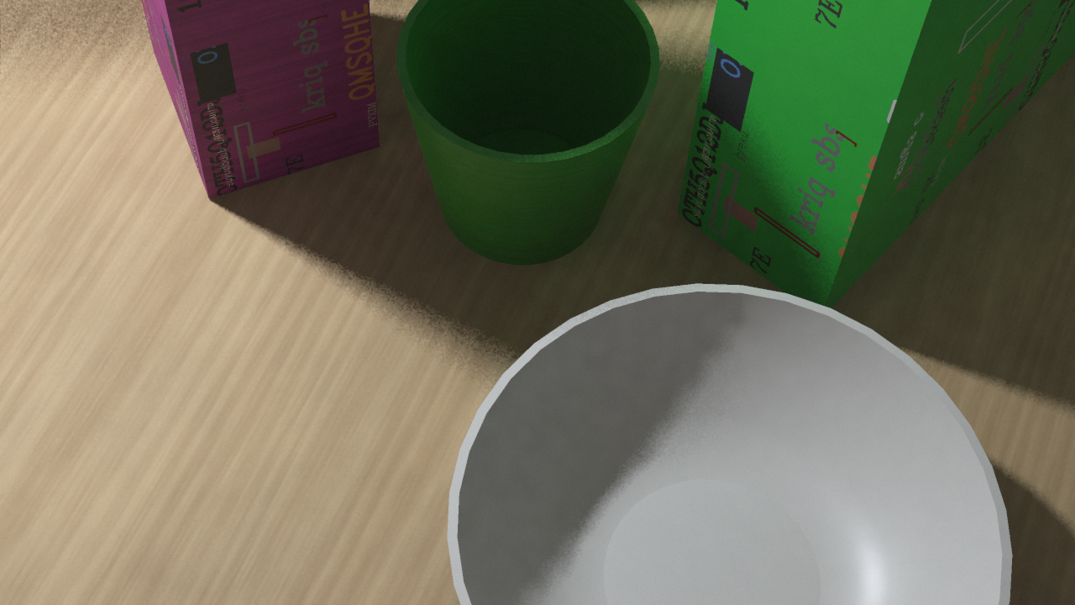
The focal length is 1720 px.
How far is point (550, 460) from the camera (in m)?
0.55
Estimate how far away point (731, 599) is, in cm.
54.5
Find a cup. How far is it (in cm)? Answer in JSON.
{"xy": [526, 107], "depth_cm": 63.0}
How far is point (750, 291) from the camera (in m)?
0.56
